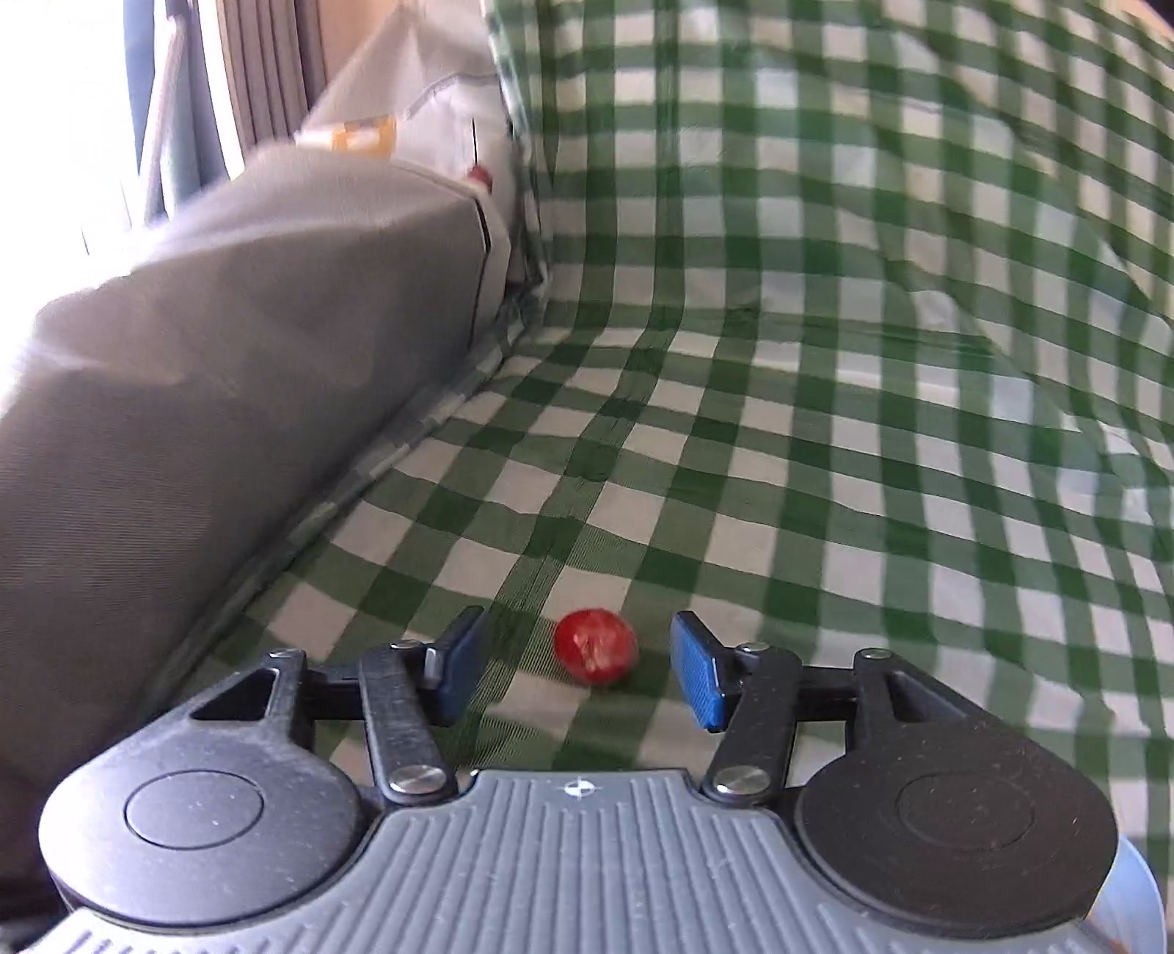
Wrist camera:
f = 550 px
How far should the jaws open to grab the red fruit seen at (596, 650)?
about 3.0 cm
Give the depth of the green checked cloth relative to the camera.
about 35.2 cm
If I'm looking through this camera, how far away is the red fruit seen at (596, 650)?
about 20.8 cm
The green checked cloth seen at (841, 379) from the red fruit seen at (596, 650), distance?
about 26.9 cm
